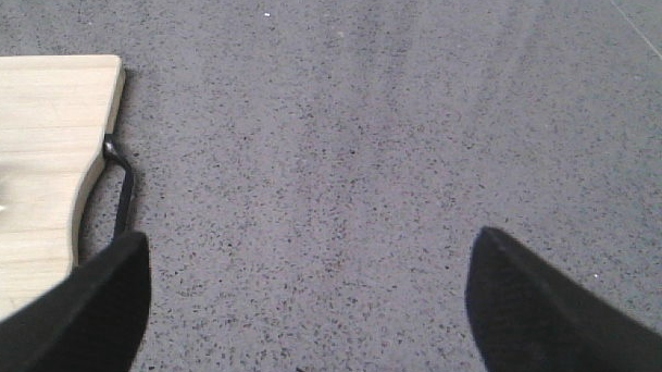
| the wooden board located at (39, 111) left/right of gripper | left |
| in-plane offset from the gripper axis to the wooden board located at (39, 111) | 18.3 cm to the left, 4.8 cm down |
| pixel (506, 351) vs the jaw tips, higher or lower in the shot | lower |
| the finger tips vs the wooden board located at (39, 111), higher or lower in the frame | lower |
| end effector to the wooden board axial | 24.1 cm |
